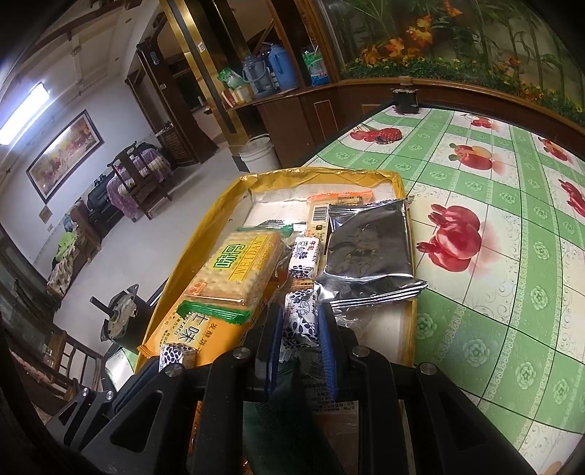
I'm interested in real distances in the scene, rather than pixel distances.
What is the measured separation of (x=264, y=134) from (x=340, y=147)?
177.2 cm

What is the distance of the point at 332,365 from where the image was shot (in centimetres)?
7.1

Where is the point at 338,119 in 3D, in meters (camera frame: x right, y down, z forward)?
(0.252, -0.847, 1.245)

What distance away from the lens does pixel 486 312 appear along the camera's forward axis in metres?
0.12

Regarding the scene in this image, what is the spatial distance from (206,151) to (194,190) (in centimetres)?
121.8

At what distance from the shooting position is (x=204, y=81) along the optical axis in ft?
5.04

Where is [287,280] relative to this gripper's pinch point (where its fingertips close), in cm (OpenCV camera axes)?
(-0.9, -1.6, 3.3)

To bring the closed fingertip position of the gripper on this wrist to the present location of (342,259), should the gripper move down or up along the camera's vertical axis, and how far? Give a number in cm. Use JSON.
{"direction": "up", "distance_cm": 3.2}

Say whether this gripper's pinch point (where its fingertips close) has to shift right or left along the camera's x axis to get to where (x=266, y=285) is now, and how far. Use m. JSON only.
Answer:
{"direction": "left", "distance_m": 0.023}

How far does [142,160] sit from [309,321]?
3.14 meters

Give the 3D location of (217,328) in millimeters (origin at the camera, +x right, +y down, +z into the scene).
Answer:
(-52, 49, 133)

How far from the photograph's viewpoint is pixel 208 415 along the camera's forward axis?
4.7 centimetres

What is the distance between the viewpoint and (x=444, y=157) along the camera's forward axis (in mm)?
258

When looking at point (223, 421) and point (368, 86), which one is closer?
point (223, 421)

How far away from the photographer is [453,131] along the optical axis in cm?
30.3

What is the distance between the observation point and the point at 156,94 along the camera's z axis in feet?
9.59

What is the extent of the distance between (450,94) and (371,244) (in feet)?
3.80

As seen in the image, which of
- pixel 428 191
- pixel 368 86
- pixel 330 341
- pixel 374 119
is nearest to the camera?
pixel 330 341

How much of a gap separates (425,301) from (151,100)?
514.1 cm

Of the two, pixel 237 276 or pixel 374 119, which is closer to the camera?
pixel 237 276

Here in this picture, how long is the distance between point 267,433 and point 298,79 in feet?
5.39

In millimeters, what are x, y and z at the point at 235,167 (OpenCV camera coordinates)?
(-767, -1030, 2526)

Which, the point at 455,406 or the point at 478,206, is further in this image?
the point at 478,206

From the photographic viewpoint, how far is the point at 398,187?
7.68 inches

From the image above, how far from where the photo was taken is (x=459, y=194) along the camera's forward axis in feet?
0.68

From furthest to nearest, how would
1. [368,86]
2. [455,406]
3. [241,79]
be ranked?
[241,79]
[368,86]
[455,406]

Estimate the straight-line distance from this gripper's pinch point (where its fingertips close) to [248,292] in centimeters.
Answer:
3.4
